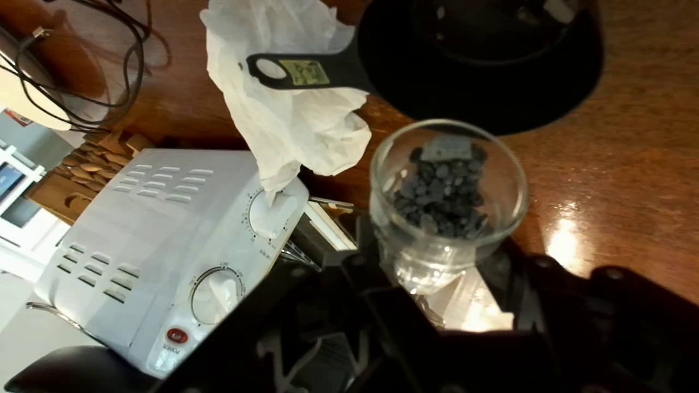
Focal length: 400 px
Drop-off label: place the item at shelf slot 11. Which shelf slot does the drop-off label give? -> Slot 11
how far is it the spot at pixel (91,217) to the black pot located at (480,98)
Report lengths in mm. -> 367 millimetres
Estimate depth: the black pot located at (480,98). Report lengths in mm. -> 179 millimetres
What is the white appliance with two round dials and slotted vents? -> It looks like a toaster oven.
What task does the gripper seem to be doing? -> Holding or moving a clear cup, perhaps to pour its contents
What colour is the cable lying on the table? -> The cable is black.
